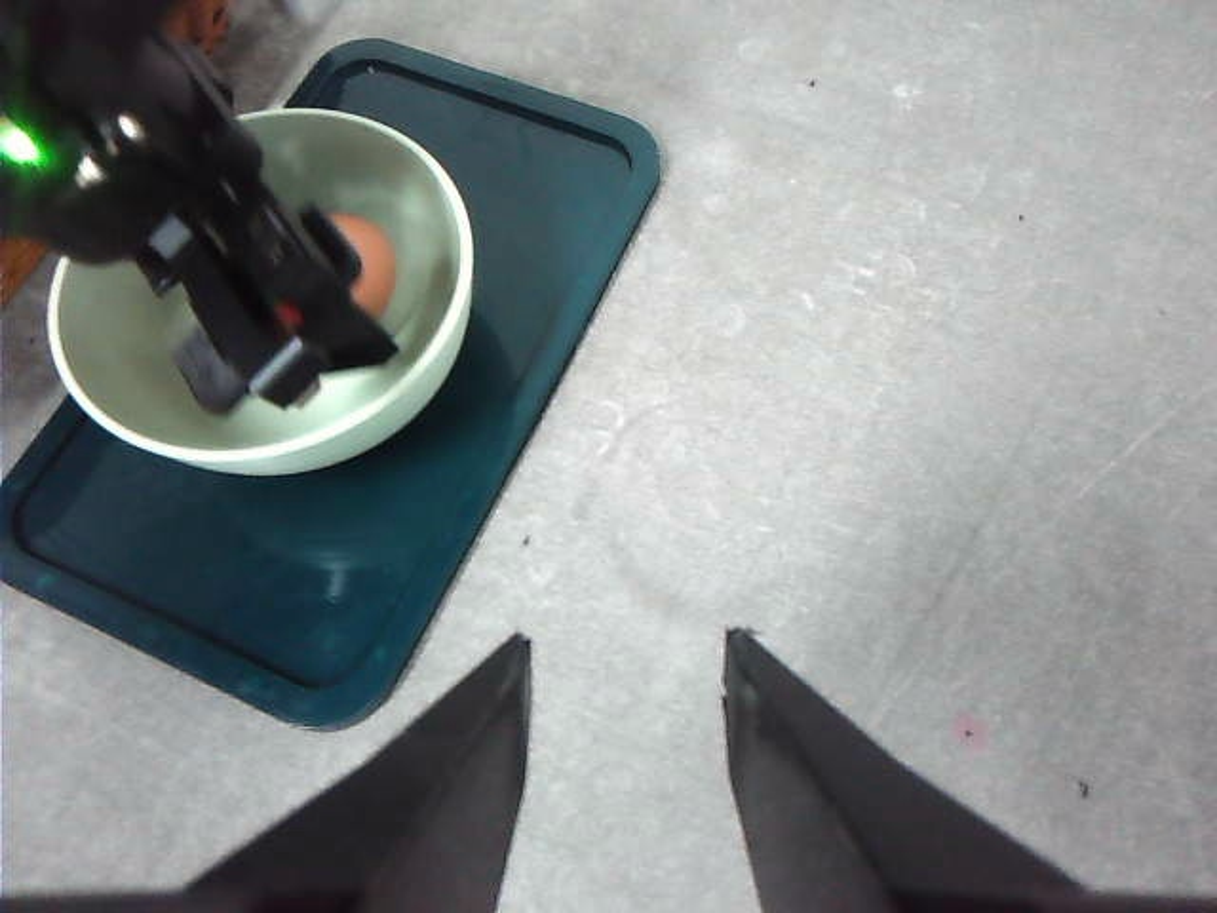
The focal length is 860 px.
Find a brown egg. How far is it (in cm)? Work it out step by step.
Pixel: (373, 286)
Edge pixels: (356, 216), (384, 311)
Span in the image = √((384 - 356)² + (311 - 216)²) = 99 px
Actual span ≈ 3.5 cm
Distance = focal length × actual span / span in the image = 860 × 3.5 / 99 = 30.4 cm
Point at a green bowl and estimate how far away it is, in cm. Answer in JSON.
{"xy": [335, 160], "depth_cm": 31.1}
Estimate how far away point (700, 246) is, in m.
0.350
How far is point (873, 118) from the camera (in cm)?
37.4
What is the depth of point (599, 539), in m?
0.304
